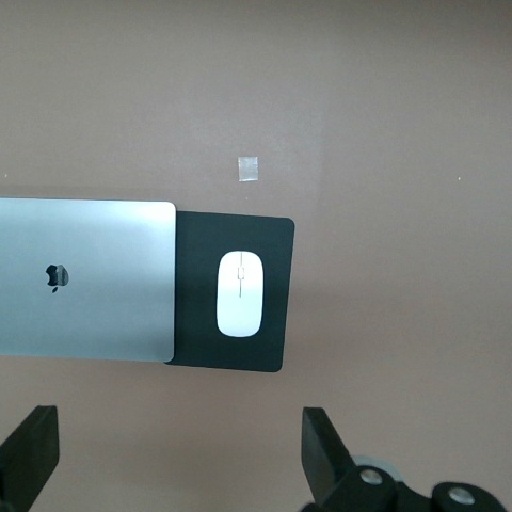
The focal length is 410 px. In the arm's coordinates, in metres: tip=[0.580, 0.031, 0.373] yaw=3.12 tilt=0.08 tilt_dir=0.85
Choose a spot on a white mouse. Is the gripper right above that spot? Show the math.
White mouse: at (240, 269)
Where the gripper would land: (214, 264)
Gap right in the picture ≈ 0.032 m
Gap up in the picture ≈ -0.006 m
Picture right, in the arm's axes = (cos(yaw), sin(yaw)) = (cos(3.12), sin(3.12)) = (-1.000, 0.022)
Picture up, in the arm's axes = (-sin(yaw), cos(yaw)) = (-0.022, -1.000)
Move = gap right × picture right + gap up × picture up = 0.032 × (-1.000, 0.022) + (-0.006) × (-0.022, -1.000) = (-0.032, 0.007) m
Target = tip + move = (0.580, 0.031) + (-0.032, 0.007) = (0.548, 0.038) m
Distance to move = √((-0.032)² + 0.007²) = 0.033 m
Lined up (within 0.02 m)? 0.033 ≥ 0.02, so no
